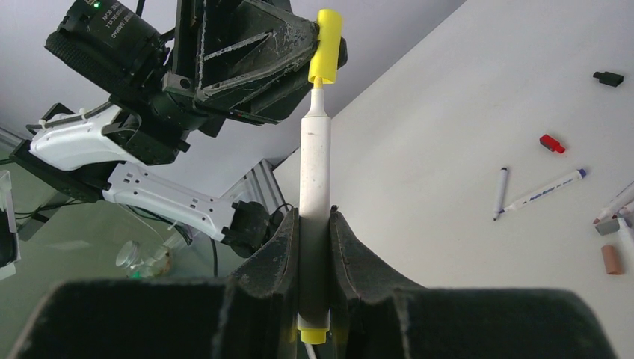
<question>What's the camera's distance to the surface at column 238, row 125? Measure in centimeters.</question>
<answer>Somewhere near 80.3cm.</answer>
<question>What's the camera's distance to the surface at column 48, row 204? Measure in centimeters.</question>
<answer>72.4cm or so.</answer>
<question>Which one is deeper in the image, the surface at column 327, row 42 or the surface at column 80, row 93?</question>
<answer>It would be the surface at column 80, row 93.</answer>
